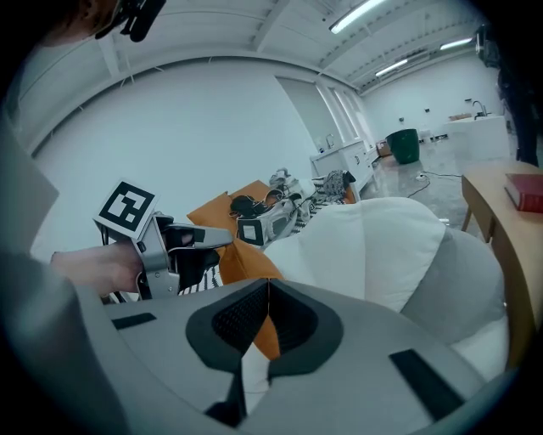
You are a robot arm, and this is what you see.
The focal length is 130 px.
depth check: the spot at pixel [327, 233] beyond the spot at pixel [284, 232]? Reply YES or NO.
NO
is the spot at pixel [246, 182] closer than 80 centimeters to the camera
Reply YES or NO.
NO
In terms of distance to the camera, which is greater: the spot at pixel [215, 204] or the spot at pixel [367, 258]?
The spot at pixel [215, 204] is deeper.
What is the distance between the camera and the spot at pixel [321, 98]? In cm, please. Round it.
The depth is 226 centimeters.
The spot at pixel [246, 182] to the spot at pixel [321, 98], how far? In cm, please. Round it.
roughly 292 centimeters
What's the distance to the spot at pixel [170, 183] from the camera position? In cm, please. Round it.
Approximately 93 centimeters.
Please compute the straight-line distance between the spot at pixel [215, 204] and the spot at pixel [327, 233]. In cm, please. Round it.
Estimated: 88 centimeters.
